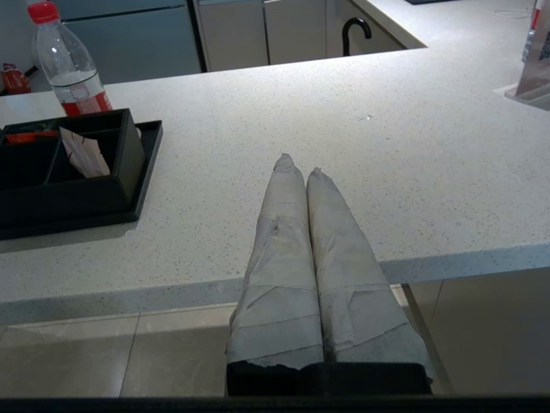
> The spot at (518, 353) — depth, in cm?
63.8 cm
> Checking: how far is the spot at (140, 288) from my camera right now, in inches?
13.9 in
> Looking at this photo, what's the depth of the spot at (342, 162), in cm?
46.9 cm
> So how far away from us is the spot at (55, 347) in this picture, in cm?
125.4 cm
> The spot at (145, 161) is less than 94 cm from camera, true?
Yep
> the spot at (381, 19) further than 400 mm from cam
Yep
